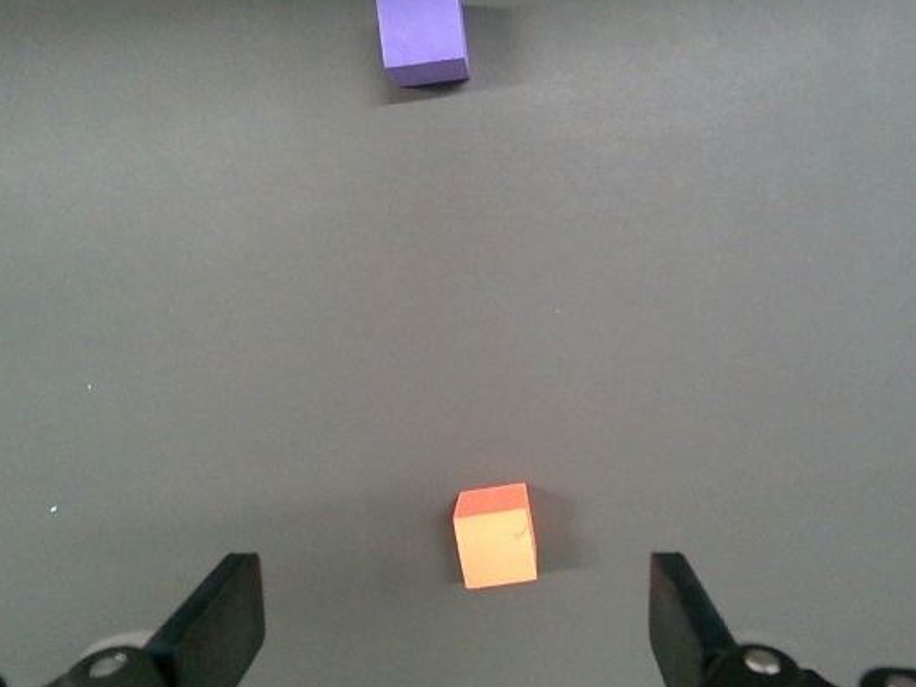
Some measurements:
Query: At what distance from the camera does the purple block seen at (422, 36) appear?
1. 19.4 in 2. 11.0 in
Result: 1
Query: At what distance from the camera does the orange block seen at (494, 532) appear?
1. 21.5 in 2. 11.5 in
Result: 1
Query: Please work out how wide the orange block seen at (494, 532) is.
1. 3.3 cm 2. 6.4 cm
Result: 2
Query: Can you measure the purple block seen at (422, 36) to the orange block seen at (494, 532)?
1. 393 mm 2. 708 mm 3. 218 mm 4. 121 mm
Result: 1
